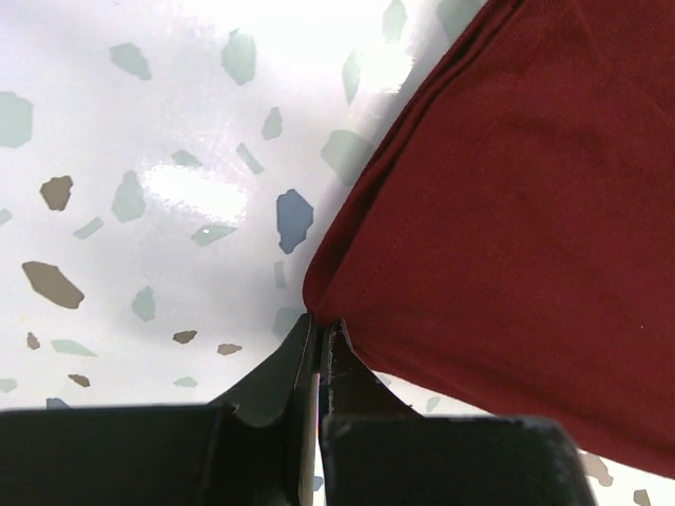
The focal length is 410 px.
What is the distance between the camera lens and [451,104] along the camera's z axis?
126mm

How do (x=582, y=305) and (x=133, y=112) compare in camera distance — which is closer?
(x=133, y=112)

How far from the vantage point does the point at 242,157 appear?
12.8 centimetres

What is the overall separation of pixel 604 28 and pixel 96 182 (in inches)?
6.29

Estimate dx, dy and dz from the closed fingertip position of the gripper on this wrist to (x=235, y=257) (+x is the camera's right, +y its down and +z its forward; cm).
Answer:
(-2.9, -2.4, -0.8)

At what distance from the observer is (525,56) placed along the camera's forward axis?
12.0 cm

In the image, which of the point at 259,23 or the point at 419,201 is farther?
the point at 419,201

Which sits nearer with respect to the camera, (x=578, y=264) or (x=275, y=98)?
(x=275, y=98)

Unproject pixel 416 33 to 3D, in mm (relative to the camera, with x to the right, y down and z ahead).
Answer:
(21, -65, 118)

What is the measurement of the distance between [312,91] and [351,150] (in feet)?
0.069

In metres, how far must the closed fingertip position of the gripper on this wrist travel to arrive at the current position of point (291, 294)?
0.015

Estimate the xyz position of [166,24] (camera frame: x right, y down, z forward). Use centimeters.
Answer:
(-4.9, -6.4, 11.3)

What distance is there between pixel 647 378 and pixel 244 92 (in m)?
0.195

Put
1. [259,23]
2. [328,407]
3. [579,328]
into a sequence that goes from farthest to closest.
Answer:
[579,328], [259,23], [328,407]

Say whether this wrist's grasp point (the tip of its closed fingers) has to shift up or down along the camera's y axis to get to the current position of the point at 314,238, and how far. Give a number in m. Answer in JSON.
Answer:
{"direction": "up", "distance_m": 0.030}

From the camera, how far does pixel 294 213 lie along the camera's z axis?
136 millimetres

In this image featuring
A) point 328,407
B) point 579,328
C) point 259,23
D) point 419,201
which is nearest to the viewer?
point 328,407

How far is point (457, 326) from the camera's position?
0.508 feet

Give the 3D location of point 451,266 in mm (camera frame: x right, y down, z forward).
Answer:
(38, 3, 145)

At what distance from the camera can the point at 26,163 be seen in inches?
4.87

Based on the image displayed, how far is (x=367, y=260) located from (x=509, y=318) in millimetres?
60

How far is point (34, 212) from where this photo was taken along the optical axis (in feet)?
0.425

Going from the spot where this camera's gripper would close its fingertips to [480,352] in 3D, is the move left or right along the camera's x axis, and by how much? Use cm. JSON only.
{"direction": "right", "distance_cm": 6.1}

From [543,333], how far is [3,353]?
0.202 meters

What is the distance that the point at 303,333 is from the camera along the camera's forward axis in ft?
0.391

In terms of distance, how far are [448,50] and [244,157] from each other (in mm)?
69

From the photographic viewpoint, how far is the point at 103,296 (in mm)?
142
